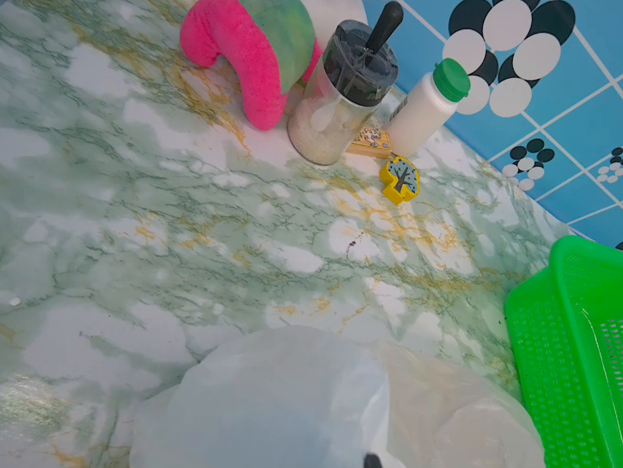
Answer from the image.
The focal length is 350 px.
Input: From the camera's viewpoint, on which side of the plush near (246, 22) is the bottle near (428, 105) not located: right or left?
Output: left
Input: In pixel coordinates with the origin at the top-left and y increasing downward, which has the larger y value: the bottle near (428, 105) or the plush near (246, 22)?
Output: the bottle
Input: If the plush near (246, 22) shifted slightly left in the frame, would the horizontal distance between the plush near (246, 22) and the bottle near (428, 105) shrink?
Output: no
